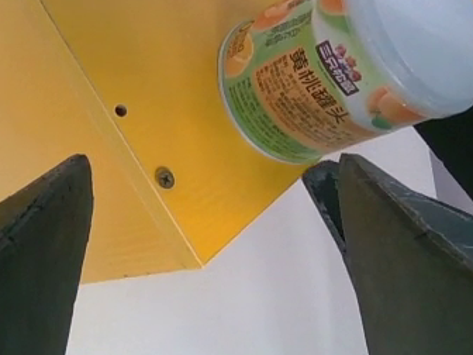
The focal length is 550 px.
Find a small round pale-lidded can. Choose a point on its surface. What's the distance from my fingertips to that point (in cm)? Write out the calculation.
Where the fingertips would meet: pixel (214, 169), depth ≈ 14.9 cm
Small round pale-lidded can: pixel (369, 51), depth ≈ 18.5 cm
Forward = object depth − fingertip depth = 18.5 − 14.9 = 3.6 cm
Right of the fingertips ≈ 5.2 cm
Down from the fingertips ≈ -3.5 cm
Straight-line distance = √(forward² + right² + down²) = √(3.6² + 5.2² + (-3.5)²) = 7.2 cm
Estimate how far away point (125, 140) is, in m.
0.212
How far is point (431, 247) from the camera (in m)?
0.085
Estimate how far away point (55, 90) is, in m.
0.230
